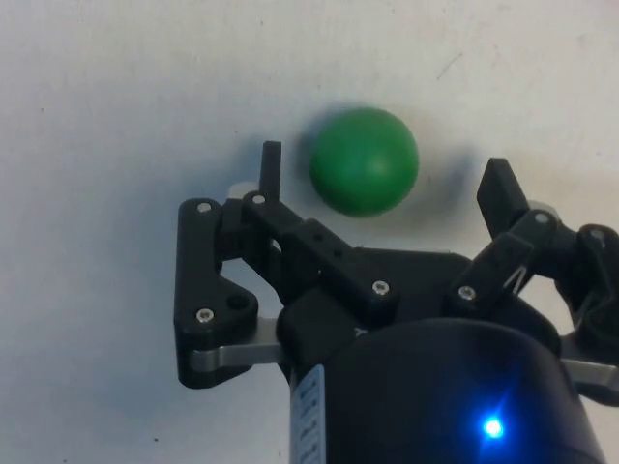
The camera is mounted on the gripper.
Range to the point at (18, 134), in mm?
246 mm
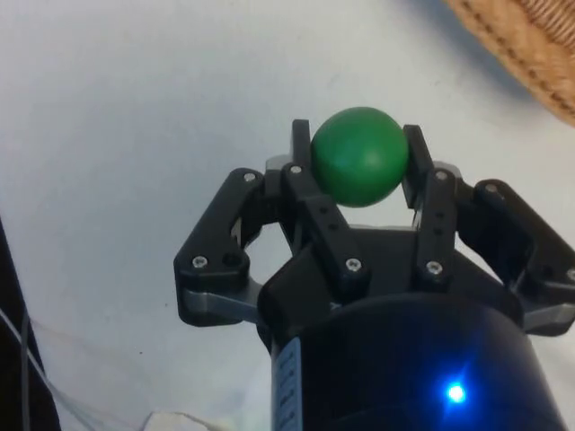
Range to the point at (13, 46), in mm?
432 mm
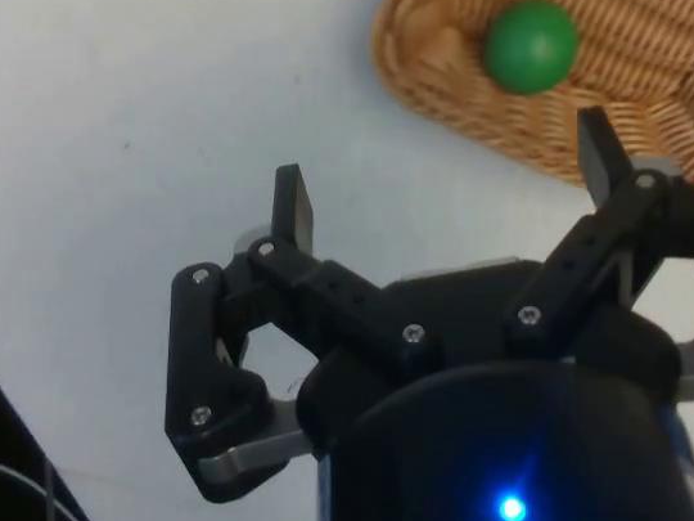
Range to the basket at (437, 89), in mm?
367 mm
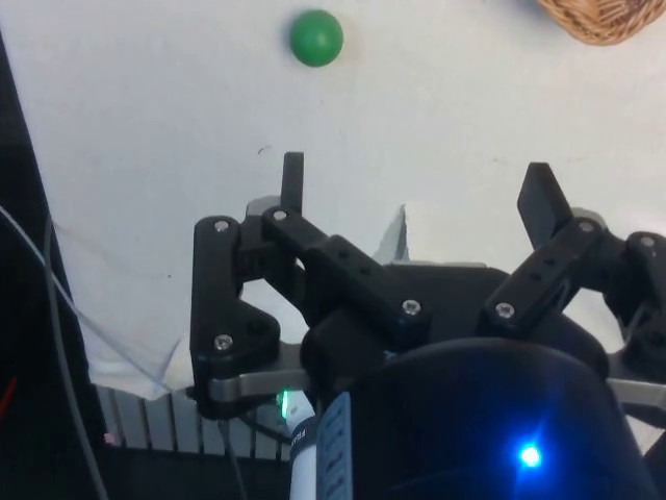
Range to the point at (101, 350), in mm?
829 mm
